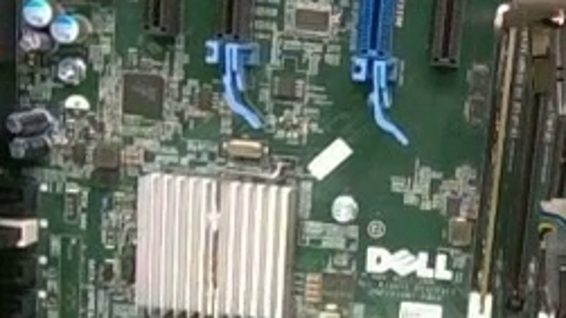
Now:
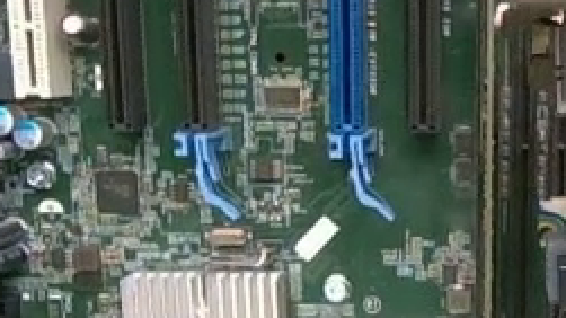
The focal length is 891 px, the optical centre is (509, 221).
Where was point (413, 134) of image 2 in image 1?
[434, 66]
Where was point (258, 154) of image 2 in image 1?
[282, 72]
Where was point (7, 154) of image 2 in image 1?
[43, 45]
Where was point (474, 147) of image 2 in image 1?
[489, 88]
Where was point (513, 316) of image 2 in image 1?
[510, 253]
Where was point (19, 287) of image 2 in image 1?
[38, 178]
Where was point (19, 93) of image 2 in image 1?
out of view
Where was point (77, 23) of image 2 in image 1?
out of view
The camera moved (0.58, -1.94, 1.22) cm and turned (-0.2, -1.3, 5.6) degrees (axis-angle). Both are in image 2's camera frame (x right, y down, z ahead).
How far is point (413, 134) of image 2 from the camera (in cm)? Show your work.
In image 1: (434, 66)
Lens distortion: small
With the camera's turn undone = (434, 66) rotated by (0.2, 1.3, -5.6) degrees = (439, 70)
Shift in y = 70 - 134 = -64 px
Pixels from centre = 70 - 221 = -151 px
Depth = (focal length × move down - pixels from centre × move ahead) / shift = (891 × (-1.94) - (-151) × 1.22) / (-64) = (-1728.54 - (-184.22)) / (-64) = -1544.32 / (-64) = 24.1 cm
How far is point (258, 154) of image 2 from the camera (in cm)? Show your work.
In image 1: (282, 72)
Lens distortion: small
With the camera's turn undone = (282, 72) rotated by (0.2, 1.3, -5.6) degrees = (290, 91)
Shift in y = 91 - 154 = -63 px
Pixels from centre = 91 - 221 = -130 px
Depth = (focal length × move down - pixels from centre × move ahead) / shift = (891 × (-1.94) - (-130) × 1.22) / (-63) = (-1728.54 - (-158.6)) / (-63) = -1569.94 / (-63) = 24.9 cm
